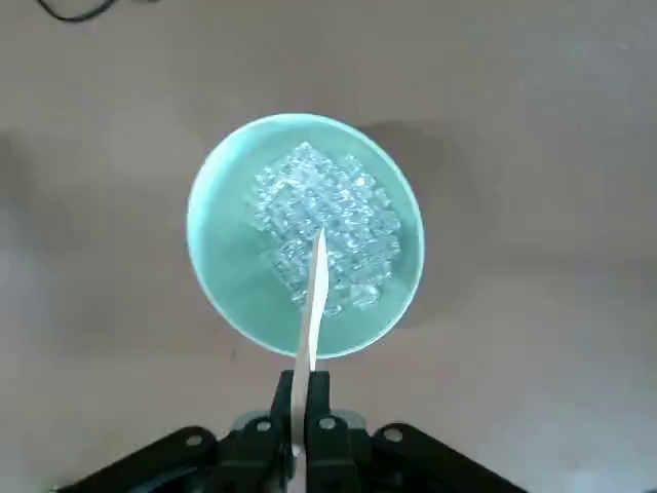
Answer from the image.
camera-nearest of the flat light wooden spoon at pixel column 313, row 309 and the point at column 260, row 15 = The flat light wooden spoon at pixel column 313, row 309
